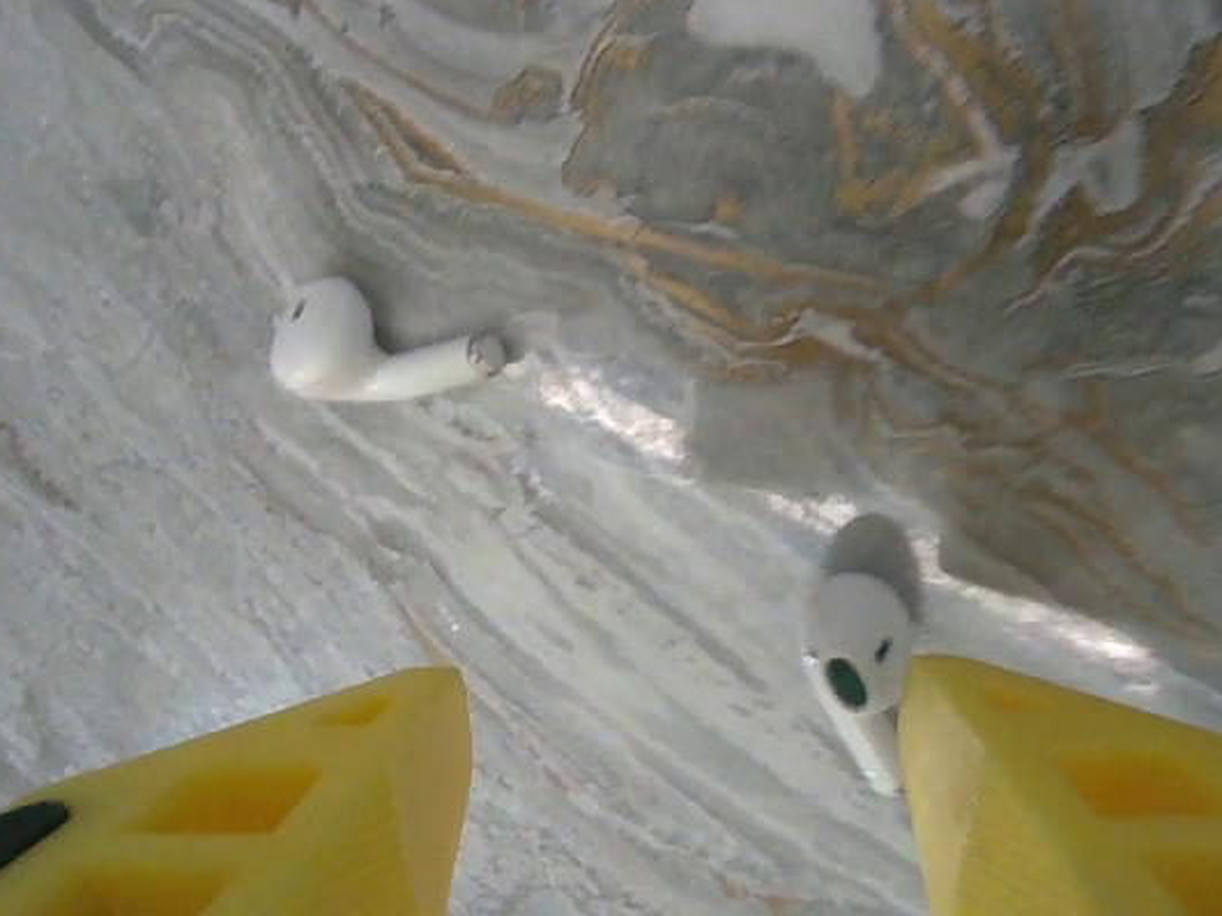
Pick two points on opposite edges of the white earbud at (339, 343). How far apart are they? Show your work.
Actual size ≈ 2.6 cm
Endpoints: (277, 320), (454, 386)
Size in pixels = √((454 - 277)² + (386 - 320)²) = 189 px
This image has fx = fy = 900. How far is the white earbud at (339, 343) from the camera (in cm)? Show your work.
Depth = focal length × actual size / size in pixels = 900 × 2.6 / 189 = 12.4 cm
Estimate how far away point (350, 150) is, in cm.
12.0
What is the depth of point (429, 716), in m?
0.08
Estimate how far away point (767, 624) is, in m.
0.12
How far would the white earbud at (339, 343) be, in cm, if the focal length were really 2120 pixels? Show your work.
Depth = focal length × actual size / size in pixels = 2120 × 2.6 / 189 = 29.2 cm
